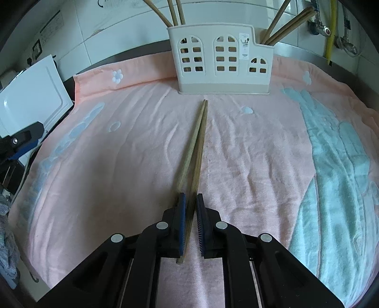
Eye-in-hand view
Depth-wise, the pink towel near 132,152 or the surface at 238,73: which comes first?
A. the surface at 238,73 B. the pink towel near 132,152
B
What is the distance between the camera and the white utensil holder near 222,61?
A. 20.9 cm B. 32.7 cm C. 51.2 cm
A
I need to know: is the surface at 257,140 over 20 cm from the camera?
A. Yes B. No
B
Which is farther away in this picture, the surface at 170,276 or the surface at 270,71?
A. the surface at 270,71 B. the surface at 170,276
A
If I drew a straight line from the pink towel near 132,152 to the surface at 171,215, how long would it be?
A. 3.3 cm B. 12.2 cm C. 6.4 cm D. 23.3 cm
B
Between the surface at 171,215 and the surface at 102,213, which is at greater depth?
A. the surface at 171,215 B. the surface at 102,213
B
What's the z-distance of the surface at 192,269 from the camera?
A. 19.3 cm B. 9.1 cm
B
